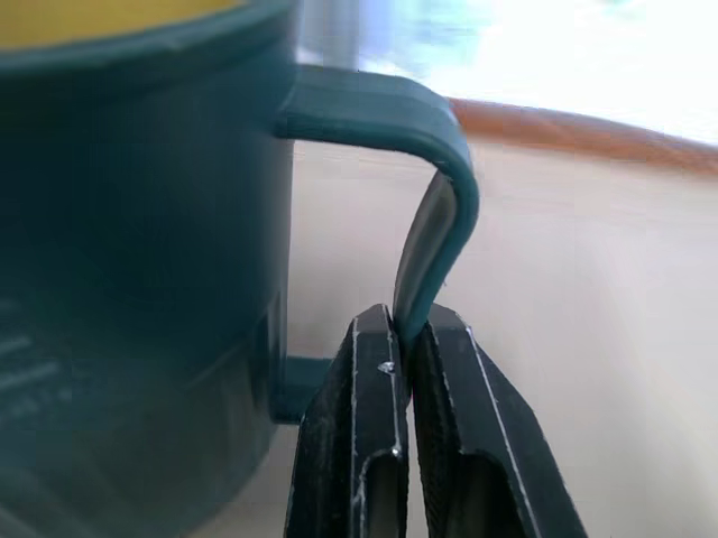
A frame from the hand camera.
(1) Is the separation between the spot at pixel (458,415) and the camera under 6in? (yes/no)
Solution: Yes
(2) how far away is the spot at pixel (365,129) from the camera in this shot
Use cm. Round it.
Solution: 6cm from the camera.
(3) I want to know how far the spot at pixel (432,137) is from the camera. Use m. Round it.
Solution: Looks like 0.06m.
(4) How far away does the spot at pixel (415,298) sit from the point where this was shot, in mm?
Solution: About 74mm from the camera.
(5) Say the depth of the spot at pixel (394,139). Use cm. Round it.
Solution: It's about 6cm away.
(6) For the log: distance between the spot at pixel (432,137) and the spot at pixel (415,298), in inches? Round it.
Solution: Just about 1in.
